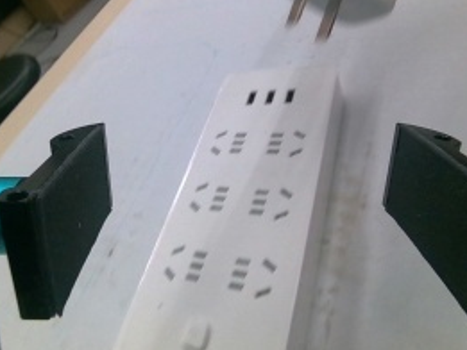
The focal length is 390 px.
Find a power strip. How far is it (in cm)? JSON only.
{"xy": [222, 302], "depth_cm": 18.9}
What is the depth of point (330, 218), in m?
0.227
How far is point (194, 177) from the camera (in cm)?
24.8
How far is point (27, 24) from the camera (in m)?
2.549
